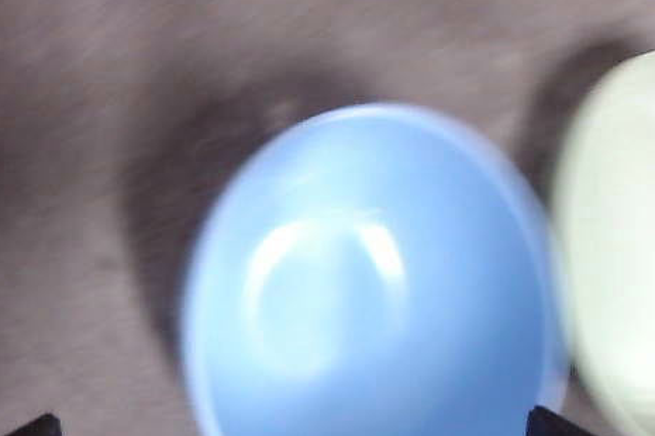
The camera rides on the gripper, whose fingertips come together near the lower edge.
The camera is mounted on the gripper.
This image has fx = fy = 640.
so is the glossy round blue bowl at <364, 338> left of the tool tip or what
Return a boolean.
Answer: False
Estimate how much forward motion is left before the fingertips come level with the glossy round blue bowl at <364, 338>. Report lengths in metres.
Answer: 0.115 metres.
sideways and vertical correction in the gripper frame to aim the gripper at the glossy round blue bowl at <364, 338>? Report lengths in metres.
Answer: 0.025 metres to the right; 0.037 metres down.
